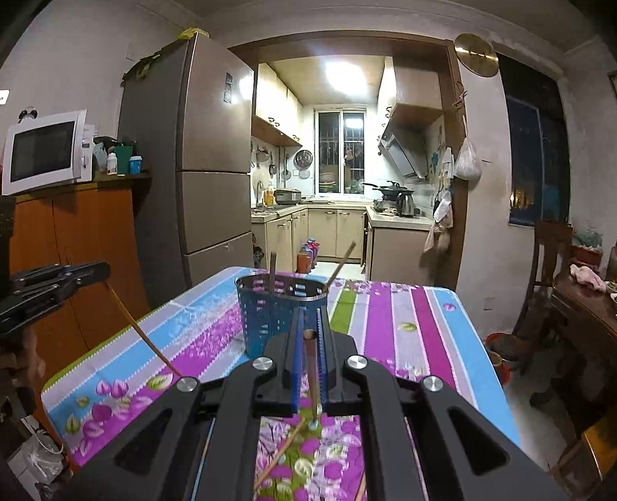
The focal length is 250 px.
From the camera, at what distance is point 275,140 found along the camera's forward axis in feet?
9.706

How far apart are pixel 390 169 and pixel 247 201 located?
2606 millimetres

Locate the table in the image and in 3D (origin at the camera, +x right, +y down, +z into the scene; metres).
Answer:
(408, 333), at (0.212, 0.173, 0.463)

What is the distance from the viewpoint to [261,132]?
2.441 metres

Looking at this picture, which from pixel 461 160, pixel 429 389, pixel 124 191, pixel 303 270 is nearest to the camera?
pixel 429 389

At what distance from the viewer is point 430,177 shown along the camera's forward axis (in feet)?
6.457

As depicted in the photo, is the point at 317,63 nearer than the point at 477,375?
No

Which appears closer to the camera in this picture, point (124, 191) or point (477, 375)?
point (477, 375)

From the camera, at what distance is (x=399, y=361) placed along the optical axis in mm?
381

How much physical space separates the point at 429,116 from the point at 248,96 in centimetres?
137.9

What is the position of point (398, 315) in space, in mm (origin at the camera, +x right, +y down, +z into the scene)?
(214, 153, 538)

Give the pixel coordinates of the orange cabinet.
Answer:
(82, 241)

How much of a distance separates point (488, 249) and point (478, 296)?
33.1cm

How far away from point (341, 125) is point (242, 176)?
106.16 inches

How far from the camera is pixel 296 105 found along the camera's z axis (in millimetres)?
2947

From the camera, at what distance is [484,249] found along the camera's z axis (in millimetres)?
1274

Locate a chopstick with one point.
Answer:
[311, 372]

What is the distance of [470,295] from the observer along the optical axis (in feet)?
4.470

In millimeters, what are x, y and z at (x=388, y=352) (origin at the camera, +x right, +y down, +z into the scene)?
(148, 189, 406)

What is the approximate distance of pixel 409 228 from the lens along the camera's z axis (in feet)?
5.330
